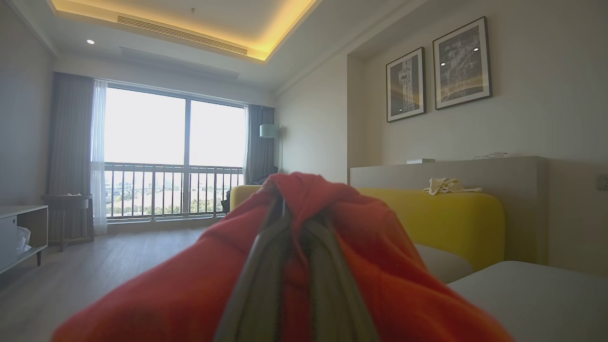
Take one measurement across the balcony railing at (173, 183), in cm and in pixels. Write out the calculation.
True span ≈ 75.4 cm
Edge pixels: (172, 216), (174, 165)
Span in pixels = √((174 - 172)² + (216 - 165)²) = 51 px
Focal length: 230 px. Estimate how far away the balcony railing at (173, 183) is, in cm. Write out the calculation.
Depth = focal length · true span / span in pixels = 230 · 75.4 / 51 = 340.0 cm
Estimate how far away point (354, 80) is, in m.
2.598
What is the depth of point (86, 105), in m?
2.708
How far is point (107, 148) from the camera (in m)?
3.014
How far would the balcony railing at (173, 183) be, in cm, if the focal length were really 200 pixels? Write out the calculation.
Depth = focal length · true span / span in pixels = 200 · 75.4 / 51 = 295.7 cm
